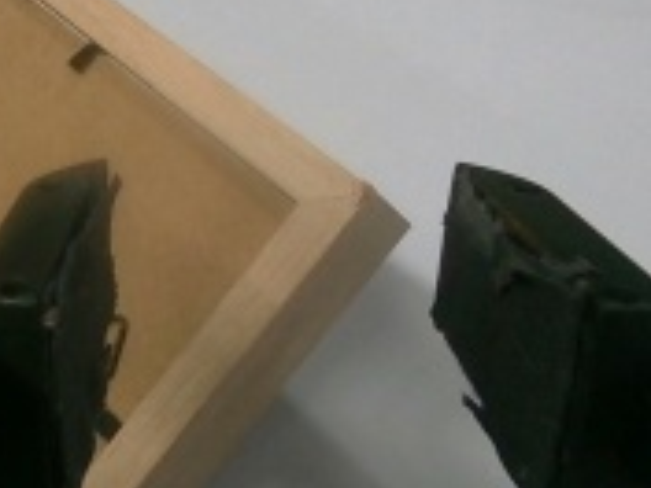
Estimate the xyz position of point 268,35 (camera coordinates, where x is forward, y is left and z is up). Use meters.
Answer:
(0.268, 0.019, 0.070)

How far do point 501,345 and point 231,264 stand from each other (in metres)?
0.061

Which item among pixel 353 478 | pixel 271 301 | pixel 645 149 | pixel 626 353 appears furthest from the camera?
pixel 645 149

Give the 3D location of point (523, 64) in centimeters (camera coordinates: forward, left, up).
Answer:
(25.8, -6.0, 5.6)

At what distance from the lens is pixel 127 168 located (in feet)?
0.491

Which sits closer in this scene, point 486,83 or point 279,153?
point 279,153

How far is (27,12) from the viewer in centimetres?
16.5

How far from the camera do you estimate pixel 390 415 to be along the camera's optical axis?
0.629ft

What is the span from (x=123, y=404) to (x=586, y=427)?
87mm

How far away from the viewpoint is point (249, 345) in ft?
0.424

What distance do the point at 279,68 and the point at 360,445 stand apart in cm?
12.6

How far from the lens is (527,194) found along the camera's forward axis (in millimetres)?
97

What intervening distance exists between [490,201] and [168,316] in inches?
2.67

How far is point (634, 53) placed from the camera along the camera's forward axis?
0.260 metres

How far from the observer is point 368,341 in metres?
0.203

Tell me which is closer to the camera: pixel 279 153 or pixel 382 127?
pixel 279 153

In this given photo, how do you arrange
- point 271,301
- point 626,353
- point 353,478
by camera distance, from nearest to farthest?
point 626,353 → point 271,301 → point 353,478

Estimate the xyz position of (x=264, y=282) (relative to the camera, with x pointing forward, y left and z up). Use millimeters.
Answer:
(131, 10, -6)

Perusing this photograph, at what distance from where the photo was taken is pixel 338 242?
0.133 metres

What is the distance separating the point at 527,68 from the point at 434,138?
1.63 inches

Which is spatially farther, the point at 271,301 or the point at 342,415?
the point at 342,415

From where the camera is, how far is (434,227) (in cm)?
22.3
